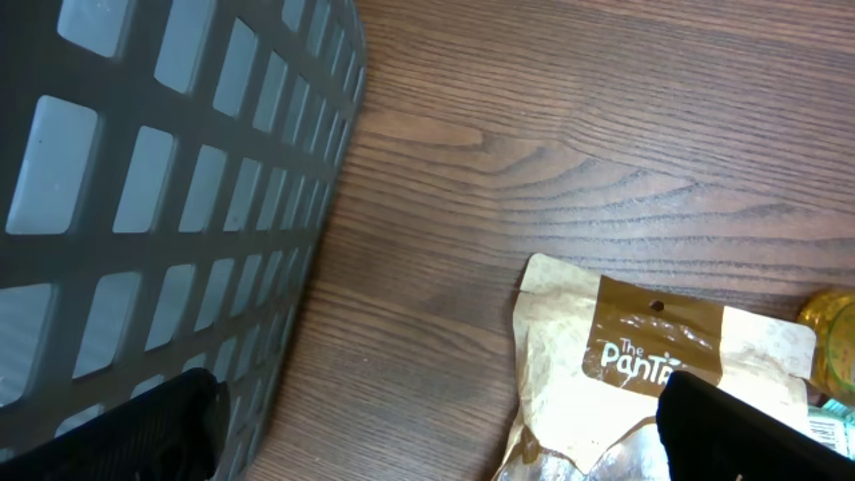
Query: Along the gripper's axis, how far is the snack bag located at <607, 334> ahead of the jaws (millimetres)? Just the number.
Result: 122
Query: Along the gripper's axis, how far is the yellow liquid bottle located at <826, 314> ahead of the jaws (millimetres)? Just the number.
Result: 120
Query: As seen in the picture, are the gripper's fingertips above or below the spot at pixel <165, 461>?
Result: above
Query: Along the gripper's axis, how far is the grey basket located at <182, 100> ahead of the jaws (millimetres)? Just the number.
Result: 48
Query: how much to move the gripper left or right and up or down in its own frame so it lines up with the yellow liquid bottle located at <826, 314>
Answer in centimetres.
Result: 21.4 right, 6.4 down
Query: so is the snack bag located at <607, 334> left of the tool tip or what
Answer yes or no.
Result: no
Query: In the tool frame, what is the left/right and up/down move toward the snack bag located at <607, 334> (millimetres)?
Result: 99 right, 79 down
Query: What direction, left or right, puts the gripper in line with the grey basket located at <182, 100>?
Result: left
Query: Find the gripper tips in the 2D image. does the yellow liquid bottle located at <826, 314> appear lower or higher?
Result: higher
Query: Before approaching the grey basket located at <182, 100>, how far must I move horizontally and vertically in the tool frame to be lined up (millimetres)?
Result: 65 left, 56 up
